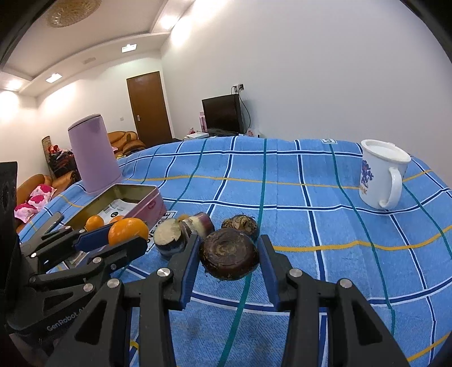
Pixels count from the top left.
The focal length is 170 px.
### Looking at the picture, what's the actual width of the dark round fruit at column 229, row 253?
around 37 mm

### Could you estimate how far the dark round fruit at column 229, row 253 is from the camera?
around 107 mm

